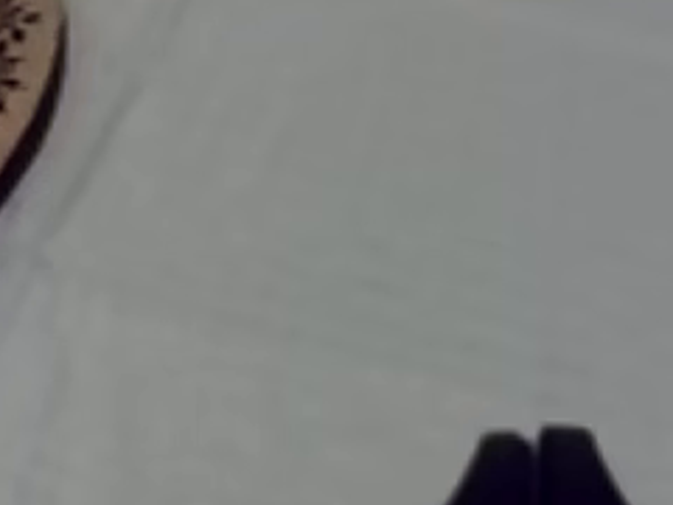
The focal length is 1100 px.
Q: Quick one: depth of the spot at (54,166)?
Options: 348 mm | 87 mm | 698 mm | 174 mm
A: 348 mm
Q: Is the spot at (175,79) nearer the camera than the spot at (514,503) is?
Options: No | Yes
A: No
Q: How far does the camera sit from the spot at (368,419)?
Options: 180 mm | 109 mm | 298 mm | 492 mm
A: 298 mm
